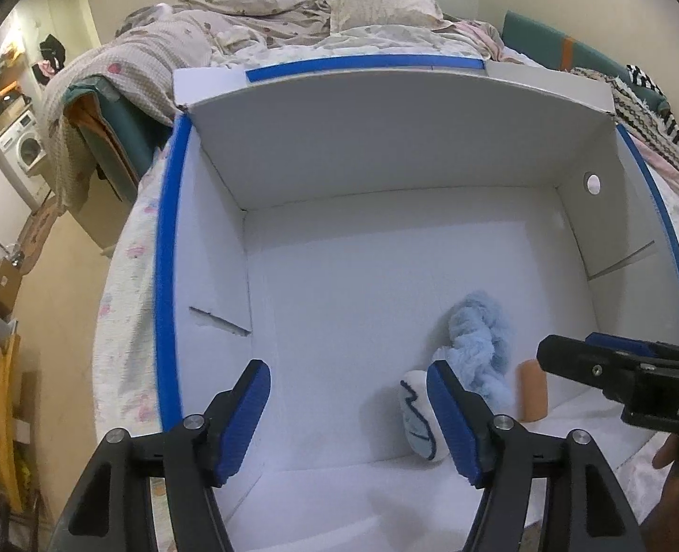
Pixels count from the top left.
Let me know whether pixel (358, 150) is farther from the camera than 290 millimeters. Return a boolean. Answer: False
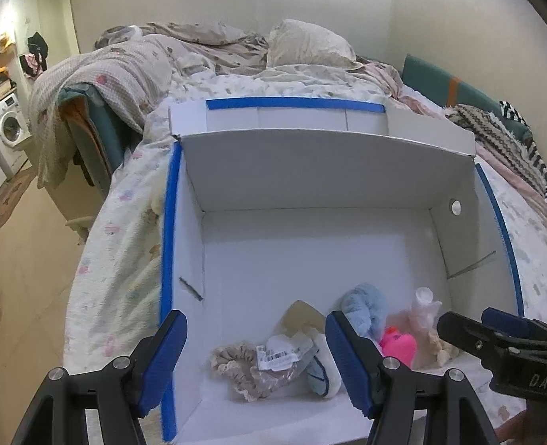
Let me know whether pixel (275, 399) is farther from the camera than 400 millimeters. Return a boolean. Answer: False
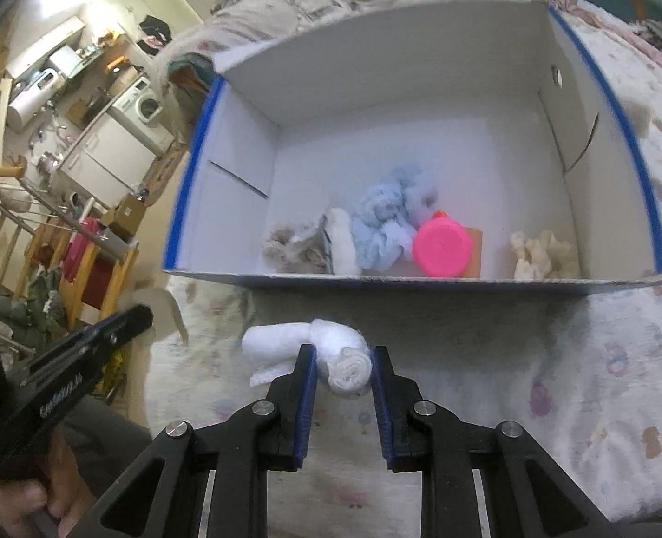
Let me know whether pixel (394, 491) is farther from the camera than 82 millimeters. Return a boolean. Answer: True
